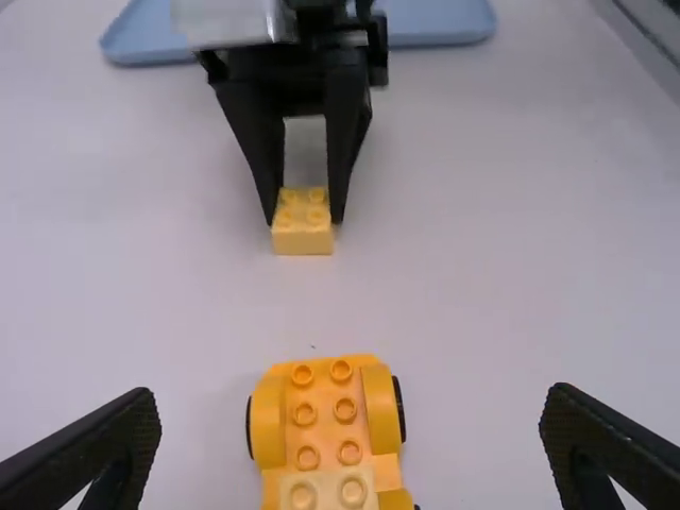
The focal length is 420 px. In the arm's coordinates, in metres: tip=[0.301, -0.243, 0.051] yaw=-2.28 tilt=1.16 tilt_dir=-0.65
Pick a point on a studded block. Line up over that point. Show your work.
Studded block: pixel (302, 237)
Where the gripper would land: (369, 466)
Gap right in the picture ≈ -0.036 m
Gap up in the picture ≈ 0.123 m
Picture right, in the arm's axes = (cos(yaw), sin(yaw)) = (cos(-2.28), sin(-2.28)) = (-0.651, -0.759)
Picture up, in the arm's axes = (-sin(yaw), cos(yaw)) = (0.759, -0.651)
Move = gap right * picture right + gap up * picture up = -0.036 * (-0.651, -0.759) + 0.123 * (0.759, -0.651) = (0.117, -0.053) m
Goal = tip + move = (0.301, -0.243) + (0.117, -0.053) = (0.418, -0.296) m
Length of the move = sqrt(0.117^2 + (-0.053)^2) = 0.128 m
Lined up already (within 0.02 m)? 0.128 >= 0.02, so no
